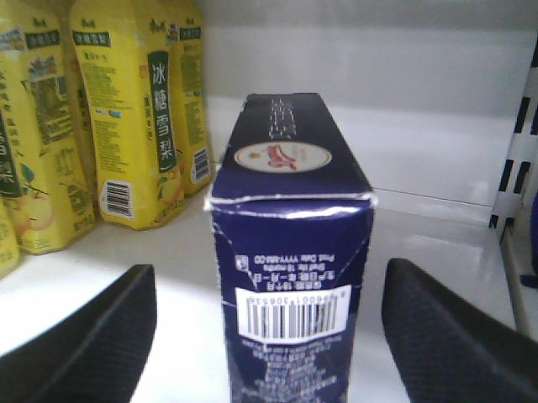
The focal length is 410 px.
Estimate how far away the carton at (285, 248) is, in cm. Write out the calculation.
Real size ~ 3.9 cm
Opposite edges: (215, 248), (368, 248)
Size in pixels = 368 - 215 = 153 px
Depth = focal length * real size / size in pixels = 410 * 3.9 / 153 = 10.5 cm
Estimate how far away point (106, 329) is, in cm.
8.0
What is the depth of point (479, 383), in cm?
6.7
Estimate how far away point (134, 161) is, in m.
0.311
